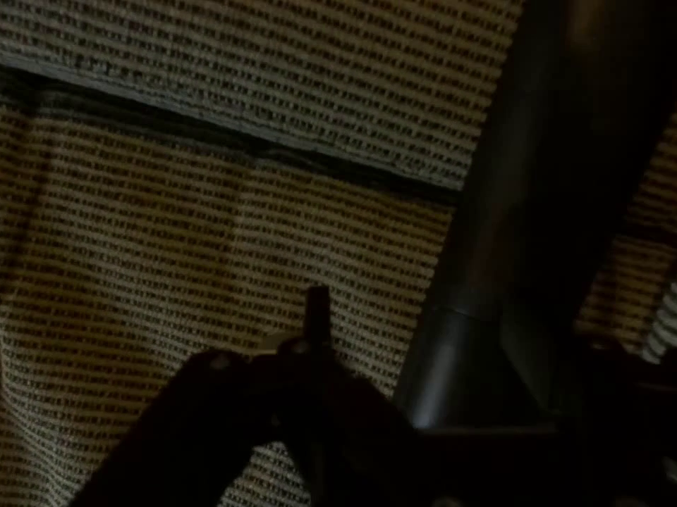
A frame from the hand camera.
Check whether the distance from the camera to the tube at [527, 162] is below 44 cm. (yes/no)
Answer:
Yes.
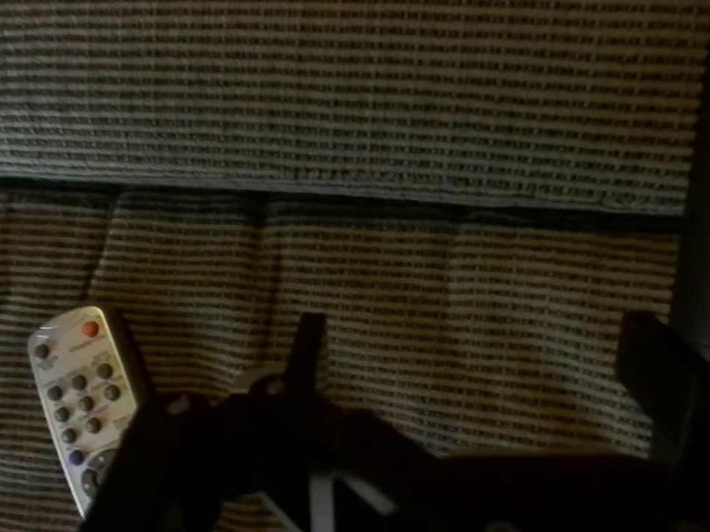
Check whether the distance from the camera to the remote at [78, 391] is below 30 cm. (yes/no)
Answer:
Yes.
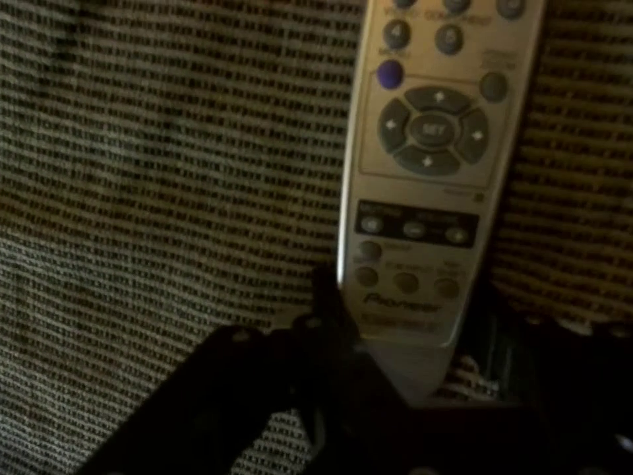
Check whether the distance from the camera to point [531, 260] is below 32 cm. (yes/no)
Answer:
Yes.
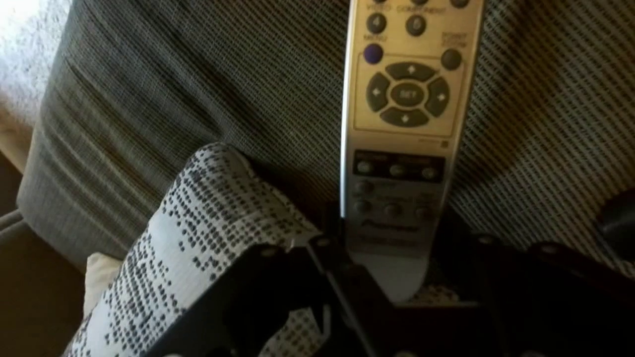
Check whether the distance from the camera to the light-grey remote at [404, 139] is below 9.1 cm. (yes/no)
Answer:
No.
